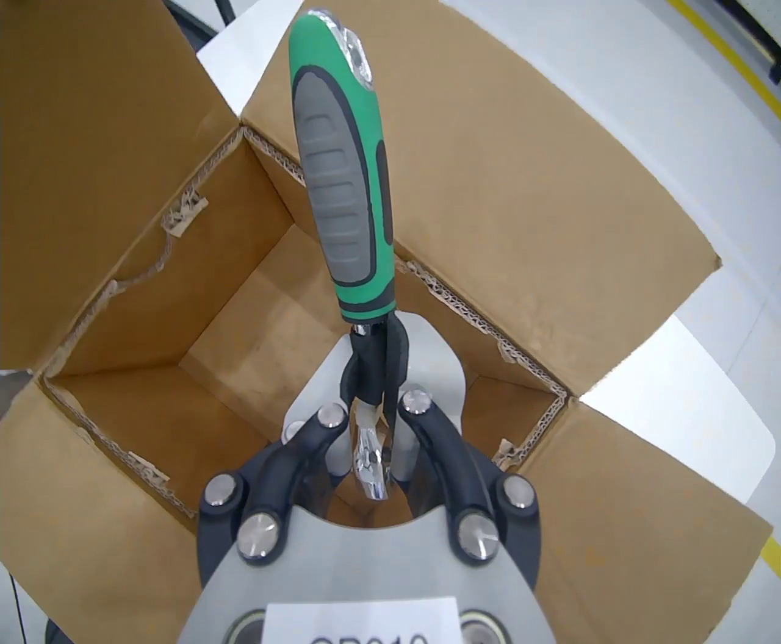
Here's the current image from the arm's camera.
Grasp planning: width of the green-and-grey rubber handle?
A. 4.6 cm B. 2.5 cm
B
Camera-to-green-and-grey rubber handle range?
A. 7.4 cm B. 1.5 cm C. 3.4 cm
A
How far off is the cardboard box from whoever took this picture?
A. 18.8 cm B. 40.1 cm
A
how long is the green-and-grey rubber handle actually, not in the image
A. 5.7 cm B. 8.9 cm
B
